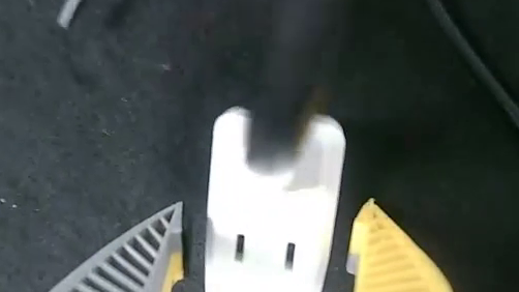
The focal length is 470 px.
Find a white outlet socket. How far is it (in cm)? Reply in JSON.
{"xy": [269, 245], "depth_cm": 11.0}
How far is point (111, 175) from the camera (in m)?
0.140
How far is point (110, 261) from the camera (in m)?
0.102
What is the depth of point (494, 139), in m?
0.118
